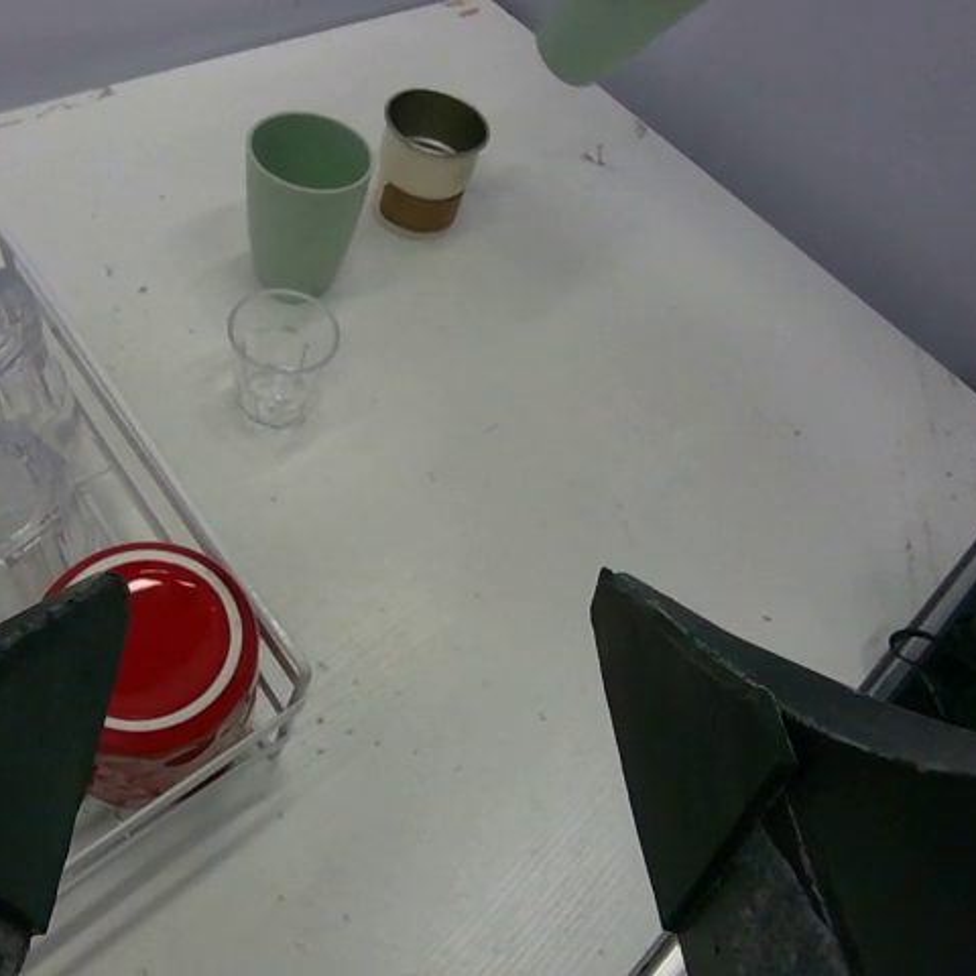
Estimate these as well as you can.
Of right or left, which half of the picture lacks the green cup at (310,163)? right
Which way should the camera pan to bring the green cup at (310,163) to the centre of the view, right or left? left
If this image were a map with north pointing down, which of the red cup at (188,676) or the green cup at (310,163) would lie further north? the red cup
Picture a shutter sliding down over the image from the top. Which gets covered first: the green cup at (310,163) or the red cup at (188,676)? the green cup
